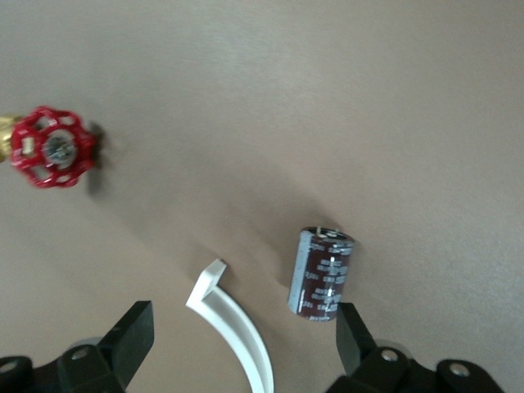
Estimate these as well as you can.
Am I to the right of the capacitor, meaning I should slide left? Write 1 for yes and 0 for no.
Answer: 0
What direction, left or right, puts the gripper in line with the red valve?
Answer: left
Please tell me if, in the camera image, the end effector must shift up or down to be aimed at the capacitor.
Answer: up
